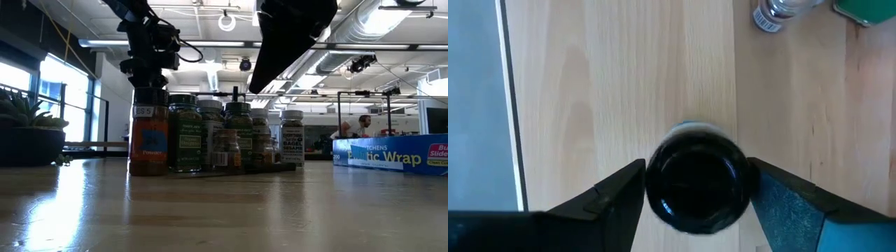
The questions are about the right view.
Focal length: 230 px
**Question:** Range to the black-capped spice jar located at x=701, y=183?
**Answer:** 90 mm.

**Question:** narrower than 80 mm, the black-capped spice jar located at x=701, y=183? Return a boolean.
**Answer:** True

